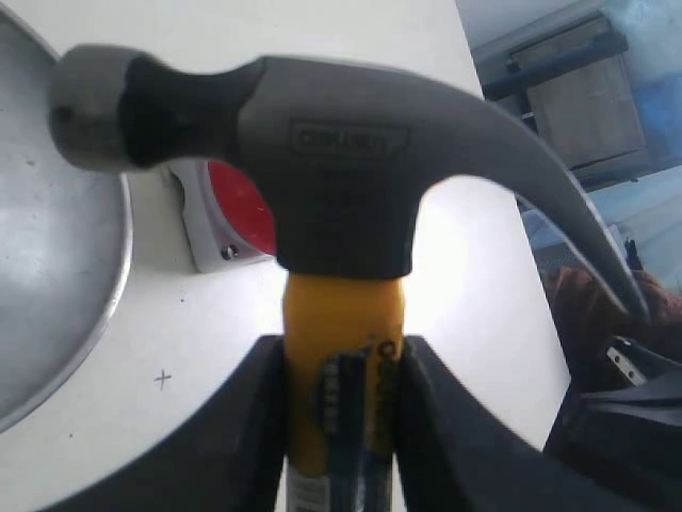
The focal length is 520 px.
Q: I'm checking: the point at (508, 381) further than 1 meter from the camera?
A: No.
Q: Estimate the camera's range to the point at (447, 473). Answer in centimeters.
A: 6.9 centimeters.
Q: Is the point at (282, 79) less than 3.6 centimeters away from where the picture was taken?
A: No.
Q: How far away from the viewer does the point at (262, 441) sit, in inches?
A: 3.3 inches.
